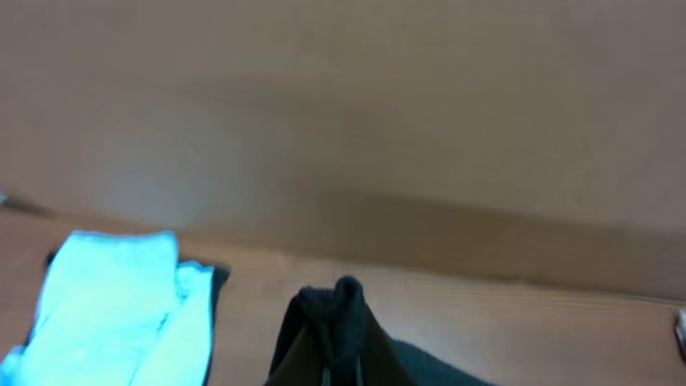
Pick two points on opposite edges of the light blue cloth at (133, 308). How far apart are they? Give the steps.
Physical span ≈ 22.5 cm
Opposite edges: (38, 308), (209, 308)
Span in the image = 209 − 38 = 171 px
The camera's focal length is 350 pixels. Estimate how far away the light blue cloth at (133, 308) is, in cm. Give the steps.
Distance from the camera = focal length × physical span / span in the image = 350 × 22.5 / 171 = 46.1 cm
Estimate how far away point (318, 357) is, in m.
0.064
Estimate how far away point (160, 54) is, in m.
0.277
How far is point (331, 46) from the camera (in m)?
0.260
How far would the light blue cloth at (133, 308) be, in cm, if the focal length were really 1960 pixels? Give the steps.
Distance from the camera = focal length × physical span / span in the image = 1960 × 22.5 / 171 = 257.9 cm
